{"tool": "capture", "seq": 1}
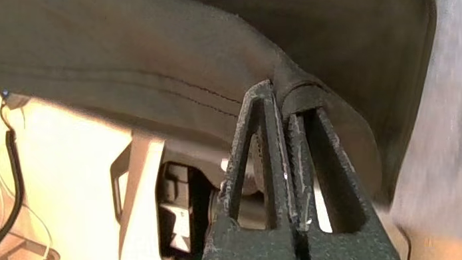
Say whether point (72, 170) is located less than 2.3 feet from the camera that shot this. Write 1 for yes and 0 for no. 0
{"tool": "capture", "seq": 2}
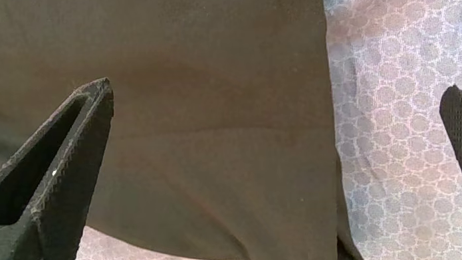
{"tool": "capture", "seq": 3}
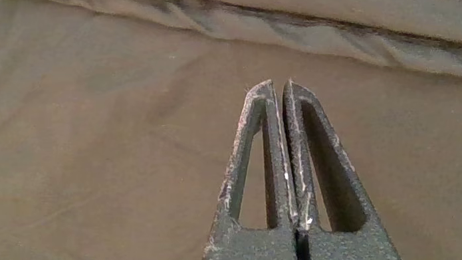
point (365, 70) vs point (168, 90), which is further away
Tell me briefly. Point (168, 90) sits farther back.
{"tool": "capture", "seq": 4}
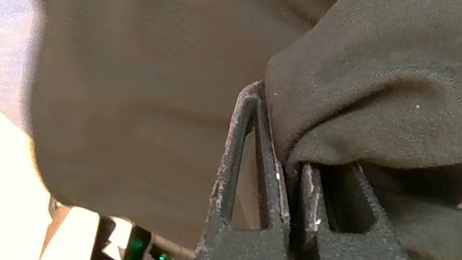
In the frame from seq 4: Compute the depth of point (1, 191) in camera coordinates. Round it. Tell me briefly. Roughly 4 feet from the viewpoint.
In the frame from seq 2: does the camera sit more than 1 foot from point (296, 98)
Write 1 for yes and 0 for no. 0
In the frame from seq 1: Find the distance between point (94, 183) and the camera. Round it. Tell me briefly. Around 4 feet.
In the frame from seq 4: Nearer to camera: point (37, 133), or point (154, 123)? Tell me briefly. That would be point (154, 123).
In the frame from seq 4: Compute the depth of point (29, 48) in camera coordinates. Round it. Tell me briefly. Approximately 1 foot.
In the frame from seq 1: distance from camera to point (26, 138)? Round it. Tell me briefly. Depth: 5 feet.
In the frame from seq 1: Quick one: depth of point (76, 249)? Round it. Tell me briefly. Around 5 feet.
